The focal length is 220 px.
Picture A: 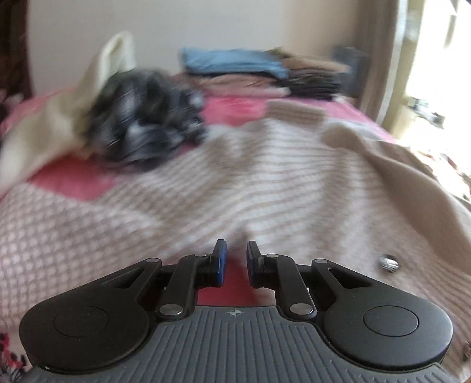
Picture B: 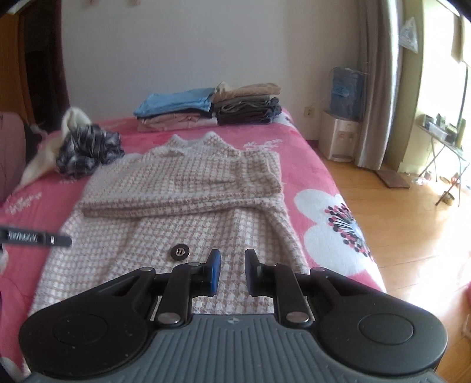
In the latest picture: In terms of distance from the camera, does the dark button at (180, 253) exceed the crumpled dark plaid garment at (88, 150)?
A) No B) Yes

A)

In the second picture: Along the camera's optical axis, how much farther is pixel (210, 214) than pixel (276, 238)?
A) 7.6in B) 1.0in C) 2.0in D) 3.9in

C)

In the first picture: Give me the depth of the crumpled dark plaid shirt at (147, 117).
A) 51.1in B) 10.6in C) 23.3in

B)

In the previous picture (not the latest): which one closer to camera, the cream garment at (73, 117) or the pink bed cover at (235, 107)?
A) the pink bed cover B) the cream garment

B)

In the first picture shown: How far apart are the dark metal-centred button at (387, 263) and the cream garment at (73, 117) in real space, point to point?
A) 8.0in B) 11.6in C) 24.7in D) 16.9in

D)

